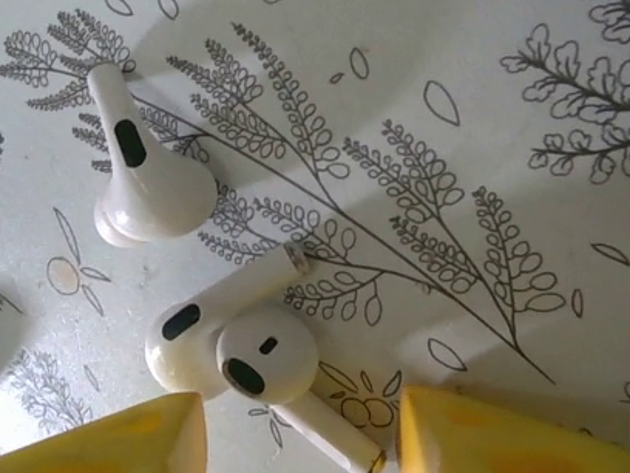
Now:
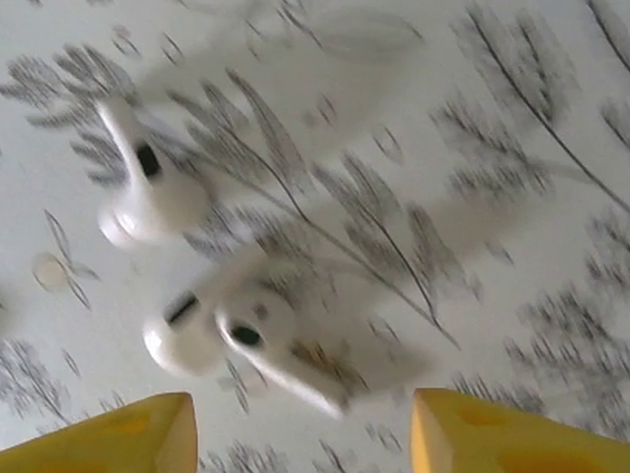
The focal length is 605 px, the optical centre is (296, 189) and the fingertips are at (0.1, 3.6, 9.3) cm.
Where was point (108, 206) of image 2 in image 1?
[99, 199]
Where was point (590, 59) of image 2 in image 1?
out of view
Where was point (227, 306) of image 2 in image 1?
[233, 326]
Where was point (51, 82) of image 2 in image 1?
[45, 56]
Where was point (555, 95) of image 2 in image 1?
out of view
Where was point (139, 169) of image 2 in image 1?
[120, 154]
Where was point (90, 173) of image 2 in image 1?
[92, 160]
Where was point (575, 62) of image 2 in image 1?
out of view
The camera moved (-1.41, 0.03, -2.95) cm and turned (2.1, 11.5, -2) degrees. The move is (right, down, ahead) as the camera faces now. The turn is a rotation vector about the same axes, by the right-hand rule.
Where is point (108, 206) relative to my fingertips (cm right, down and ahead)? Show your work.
Match in image 1: (99, 199)
Lens distortion: small
With the camera's turn undone = (99, 199) rotated by (-2.1, -11.5, 2) degrees = (-48, 213)
Shift in x = -48 - 108 = -156 px
Pixels from centre = -48 - 296 = -344 px
Depth = (focal length · move right - pixels from centre · move ahead) / shift = (605 · (-1.41) - (-344) · (-2.95)) / (-156) = (-853.05 - 1014.8) / (-156) = -1867.85 / (-156) = 12.0 cm
Right of the camera = (x - centre x) · depth / focal length = (108 - 296) · 12.0 / 605 = -3.7 cm
Down from the camera = (y - centre y) · depth / focal length = (206 - 189) · 12.0 / 605 = 0.3 cm
Offset = (right, down, depth) - fingertips = (-3.7, 0.3, 12.0) - (0.1, 3.6, 9.3) = (-3.8, -3.3, 2.7) cm
Between the fingers? no
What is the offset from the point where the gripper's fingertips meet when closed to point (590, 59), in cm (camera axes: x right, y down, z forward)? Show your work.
Match in image 1: out of view, so can't triangulate
Depth ≈ 10.5 cm
Right of the camera = (x - centre x) · depth / focal length = (590 - 296) · 10.5 / 605 = 5.1 cm
Down from the camera = (y - centre y) · depth / focal length = (59 - 189) · 10.5 / 605 = -2.3 cm
Offset = (right, down, depth) - fingertips = (5.1, -2.3, 10.5) - (0.1, 3.6, 9.3) = (5.0, -5.9, 1.2) cm
Between the fingers? no
